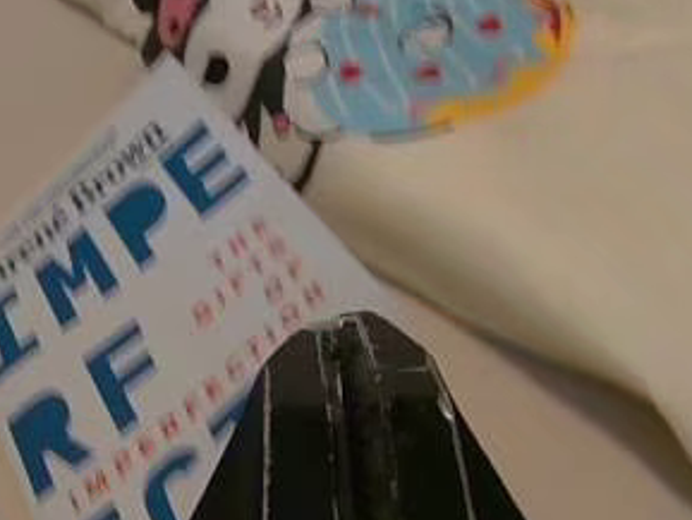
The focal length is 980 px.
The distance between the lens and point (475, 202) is 36 centimeters.
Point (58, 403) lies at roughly 34 centimeters from the camera.
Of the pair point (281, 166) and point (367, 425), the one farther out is point (281, 166).
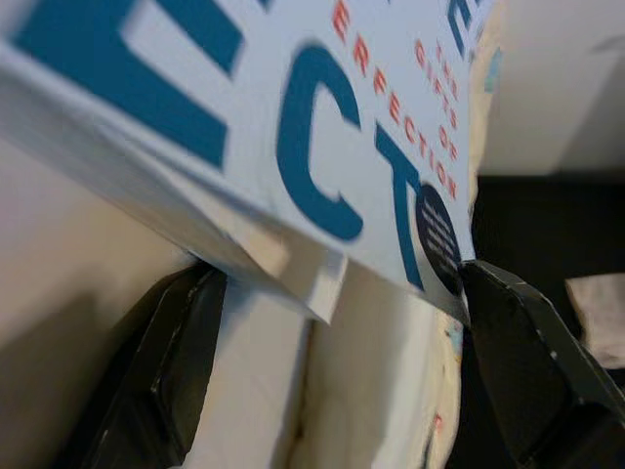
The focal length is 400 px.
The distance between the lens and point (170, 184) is 6 centimeters.
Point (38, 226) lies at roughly 7 centimeters from the camera.
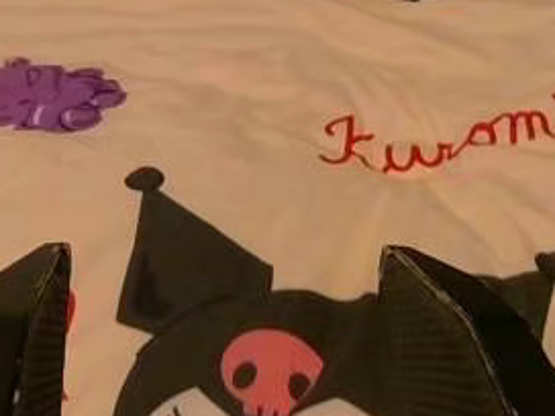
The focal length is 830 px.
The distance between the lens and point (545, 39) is 50 centimeters.
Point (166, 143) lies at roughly 45 centimeters from the camera.
